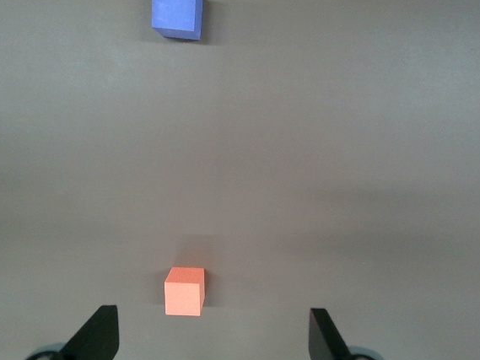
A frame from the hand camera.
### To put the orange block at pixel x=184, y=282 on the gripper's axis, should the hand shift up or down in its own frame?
Shift down.

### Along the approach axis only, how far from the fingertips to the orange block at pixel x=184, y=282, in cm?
Close to 38.1 centimeters.

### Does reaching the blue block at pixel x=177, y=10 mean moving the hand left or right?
Looks like left.

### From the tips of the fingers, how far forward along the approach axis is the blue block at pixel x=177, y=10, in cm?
30.8 centimeters from the fingertips.

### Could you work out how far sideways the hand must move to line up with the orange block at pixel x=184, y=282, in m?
0.078 meters left, roughly.

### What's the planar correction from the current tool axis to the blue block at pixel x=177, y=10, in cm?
It's 6.8 centimeters left and 27.5 centimeters up in the gripper's frame.

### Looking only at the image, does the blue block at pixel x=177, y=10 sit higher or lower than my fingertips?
The blue block at pixel x=177, y=10 is higher in the image.

